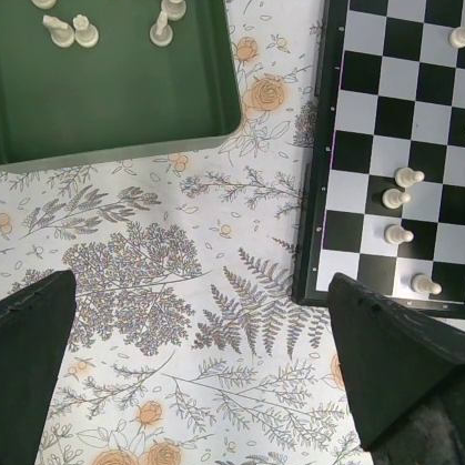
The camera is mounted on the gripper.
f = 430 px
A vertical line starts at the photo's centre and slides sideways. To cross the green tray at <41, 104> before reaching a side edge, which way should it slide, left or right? left
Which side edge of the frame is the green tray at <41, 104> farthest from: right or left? right
